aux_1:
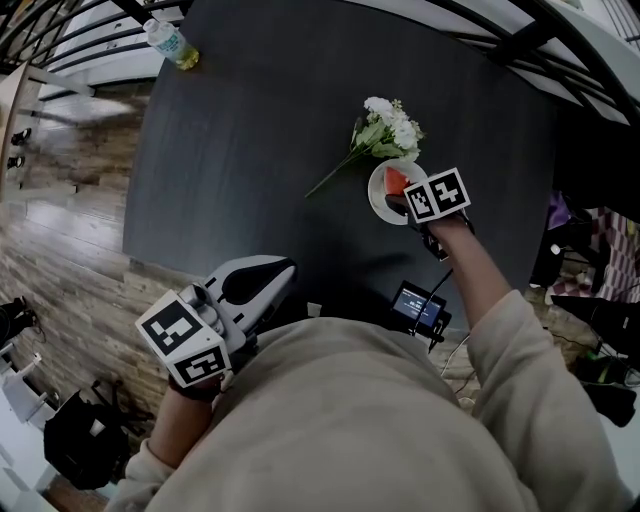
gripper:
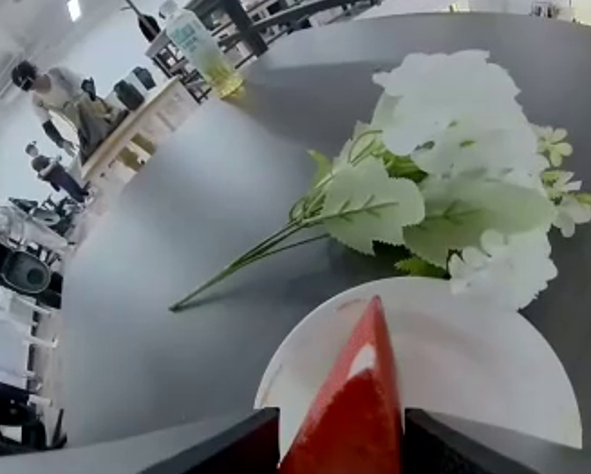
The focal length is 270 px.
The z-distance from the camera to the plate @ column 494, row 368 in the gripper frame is 3.2 inches.
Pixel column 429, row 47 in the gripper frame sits 10.7 inches from the camera.
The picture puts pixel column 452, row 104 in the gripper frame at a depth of 3.4 inches.
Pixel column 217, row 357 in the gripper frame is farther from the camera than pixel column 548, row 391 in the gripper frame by 4.3 inches.
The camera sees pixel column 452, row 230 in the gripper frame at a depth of 3.7 inches.
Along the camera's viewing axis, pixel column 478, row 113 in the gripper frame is 3.3 inches out.
